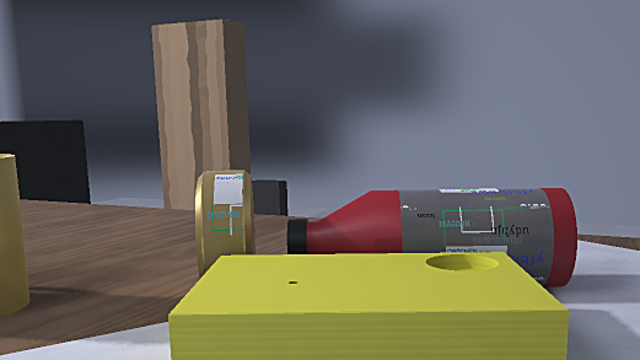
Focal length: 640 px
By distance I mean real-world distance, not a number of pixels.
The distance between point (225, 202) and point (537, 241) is 20cm.
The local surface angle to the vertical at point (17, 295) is 1 deg.
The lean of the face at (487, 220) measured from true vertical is 31 deg.
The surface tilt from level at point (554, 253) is 83 deg.
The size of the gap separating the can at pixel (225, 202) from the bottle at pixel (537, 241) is 2cm.
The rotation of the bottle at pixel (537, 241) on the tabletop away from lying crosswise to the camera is 2 deg.
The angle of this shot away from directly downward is 84 deg.
